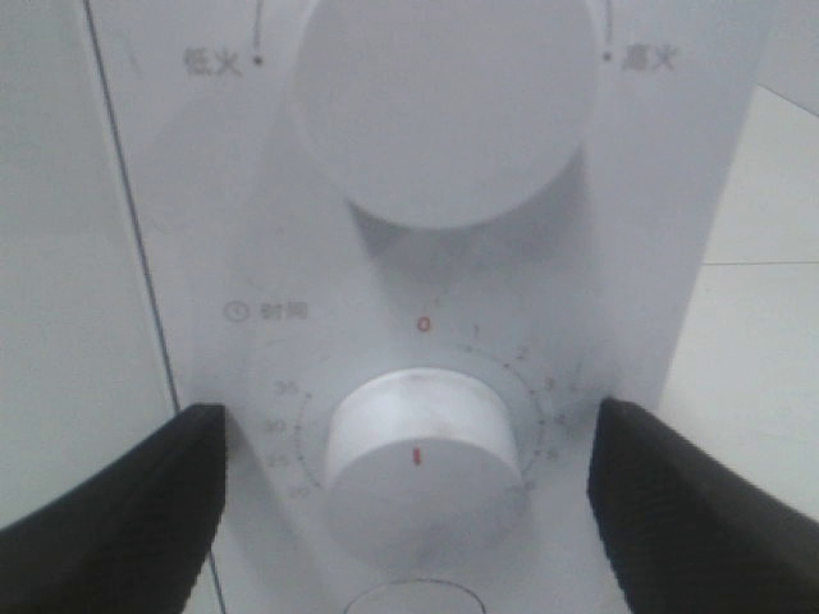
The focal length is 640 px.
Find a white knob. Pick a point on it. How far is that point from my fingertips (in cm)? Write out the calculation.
Where the fingertips would meet: at (410, 448), depth ≈ 12.0 cm
White knob: at (422, 473), depth ≈ 10.9 cm
Forward = object depth - fingertip depth = 10.9 - 12.0 = -1.1 cm
Right of the fingertips ≈ 0.2 cm
Down from the fingertips ≈ 0.2 cm
Distance = √(forward² + right² + down²) = √((-1.1)² + 0.2² + 0.2²) = 1.1 cm
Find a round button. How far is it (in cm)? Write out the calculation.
Pixel: (416, 595)
Opposite edges: (360, 596), (476, 596)
Size in pixels = 476 - 360 = 116 px
Real size ≈ 2.8 cm
Distance = focal length × real size / size in pixels = 640 × 2.8 / 116 = 15.4 cm
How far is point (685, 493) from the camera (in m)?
0.087
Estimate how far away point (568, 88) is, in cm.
7.6
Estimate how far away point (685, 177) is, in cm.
10.0
